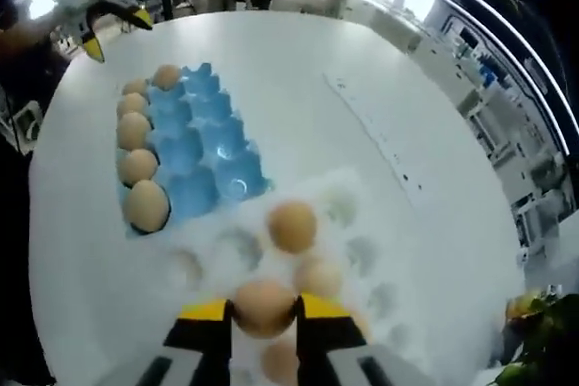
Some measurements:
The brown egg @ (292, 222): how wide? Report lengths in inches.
I'd say 1.5 in.

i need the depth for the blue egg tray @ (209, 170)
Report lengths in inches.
It's 7.4 in away.

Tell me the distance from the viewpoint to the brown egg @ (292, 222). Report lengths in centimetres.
It's 16.3 cm away.

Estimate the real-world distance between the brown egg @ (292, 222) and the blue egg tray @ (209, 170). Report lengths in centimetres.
Somewhere around 8.8 cm.

